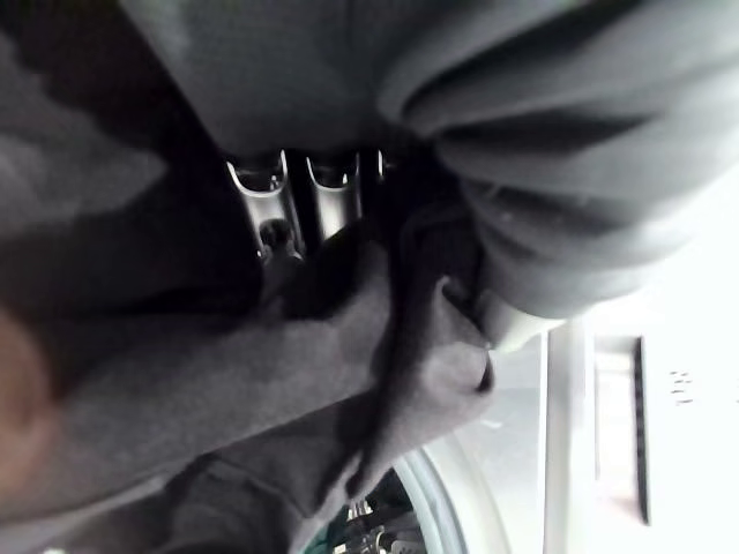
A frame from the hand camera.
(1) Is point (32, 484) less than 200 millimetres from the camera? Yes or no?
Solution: yes
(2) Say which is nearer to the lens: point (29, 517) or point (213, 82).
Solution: point (213, 82)
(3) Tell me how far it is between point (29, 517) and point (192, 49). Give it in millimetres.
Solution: 130 millimetres
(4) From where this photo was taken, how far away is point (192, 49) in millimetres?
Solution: 66 millimetres
